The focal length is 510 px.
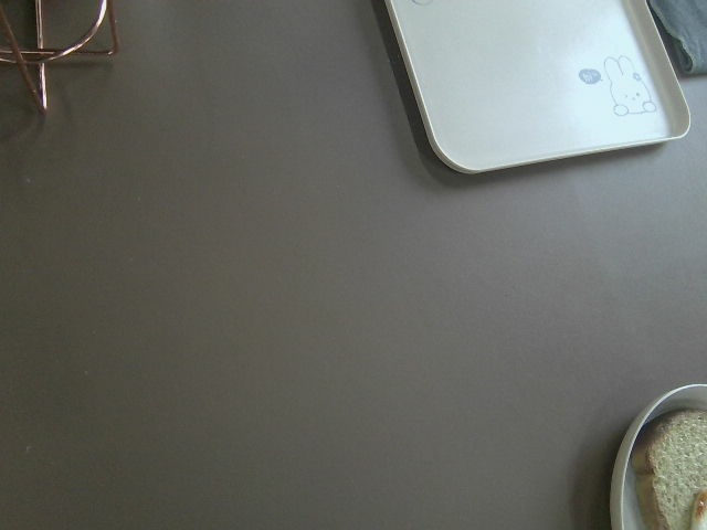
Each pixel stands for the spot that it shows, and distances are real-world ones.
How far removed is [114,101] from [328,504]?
291 mm

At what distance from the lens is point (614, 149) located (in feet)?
1.565

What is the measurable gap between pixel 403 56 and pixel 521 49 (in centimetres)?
13.0

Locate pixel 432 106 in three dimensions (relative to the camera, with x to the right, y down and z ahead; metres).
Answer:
(0.064, -0.131, 0.417)

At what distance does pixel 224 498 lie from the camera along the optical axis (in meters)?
0.300

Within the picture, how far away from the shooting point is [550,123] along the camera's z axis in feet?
1.503

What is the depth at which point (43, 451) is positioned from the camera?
0.904 ft

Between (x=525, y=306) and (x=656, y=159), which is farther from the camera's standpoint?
(x=656, y=159)

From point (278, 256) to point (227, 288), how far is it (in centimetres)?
4.1

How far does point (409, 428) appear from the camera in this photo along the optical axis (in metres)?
0.349

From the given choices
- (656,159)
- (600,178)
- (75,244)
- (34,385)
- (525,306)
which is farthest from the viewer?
(656,159)

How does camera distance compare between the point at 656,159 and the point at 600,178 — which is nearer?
the point at 600,178

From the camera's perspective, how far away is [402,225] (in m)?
0.384

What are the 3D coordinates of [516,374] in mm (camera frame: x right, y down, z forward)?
(123, 81, 388)

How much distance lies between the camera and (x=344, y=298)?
355 mm

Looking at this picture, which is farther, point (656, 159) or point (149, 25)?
point (656, 159)

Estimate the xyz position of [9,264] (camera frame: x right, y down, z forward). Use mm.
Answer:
(-195, -2, 290)

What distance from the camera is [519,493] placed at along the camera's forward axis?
36.7 cm

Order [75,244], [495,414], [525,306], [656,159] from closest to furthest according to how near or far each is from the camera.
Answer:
[75,244]
[495,414]
[525,306]
[656,159]

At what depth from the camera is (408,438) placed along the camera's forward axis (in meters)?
0.348

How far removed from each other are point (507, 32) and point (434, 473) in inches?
15.04

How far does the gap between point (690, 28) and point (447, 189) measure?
1.239ft

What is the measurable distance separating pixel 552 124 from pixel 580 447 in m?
0.274
